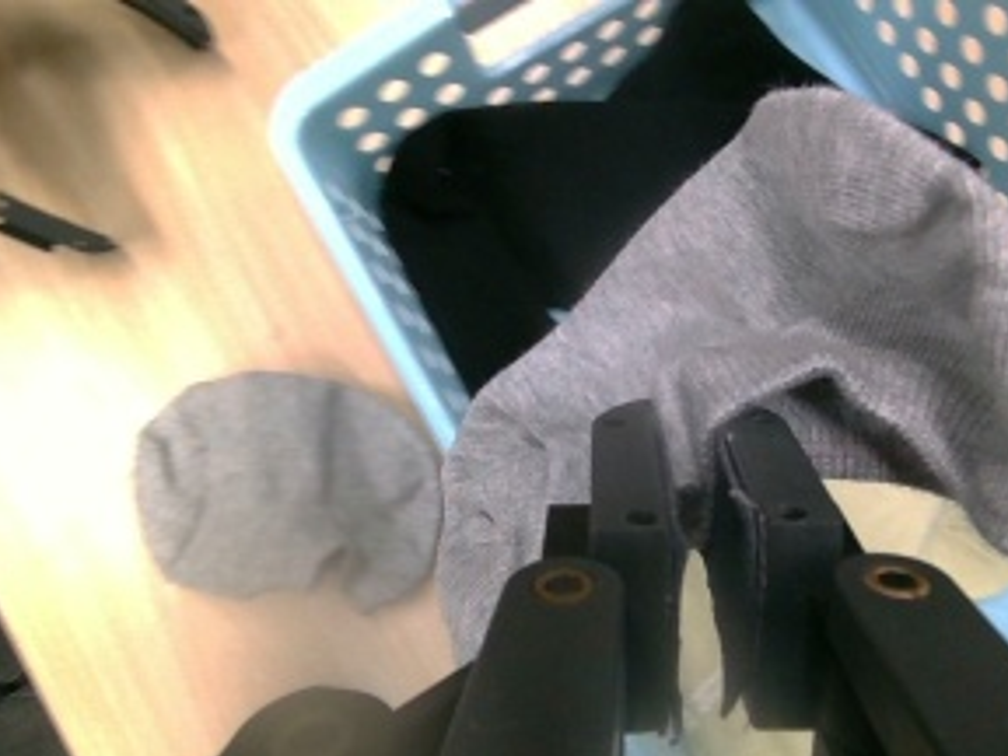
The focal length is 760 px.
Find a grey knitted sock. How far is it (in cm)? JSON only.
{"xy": [288, 481], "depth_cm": 28.1}
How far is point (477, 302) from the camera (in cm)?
26.8
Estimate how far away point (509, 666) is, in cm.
6.0
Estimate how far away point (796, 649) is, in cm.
7.8
